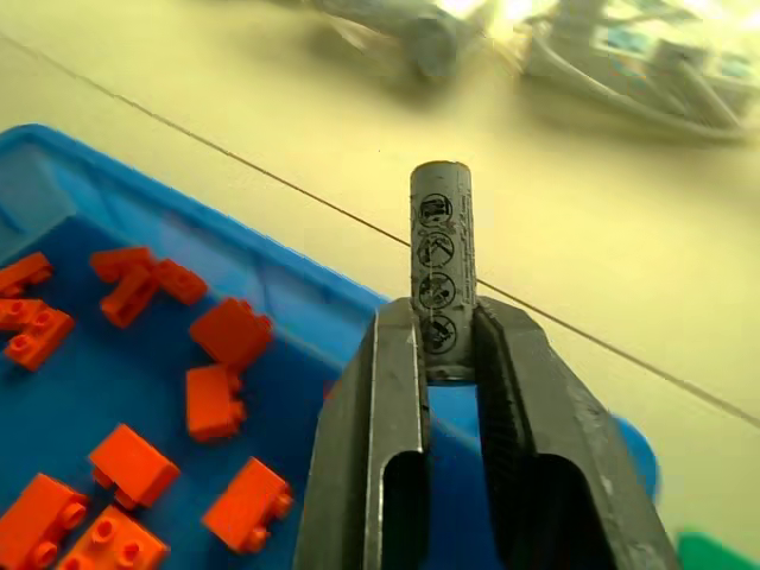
Along whichever side is longest, how long is the orange brick at <125, 460> in metres?
=> 0.032
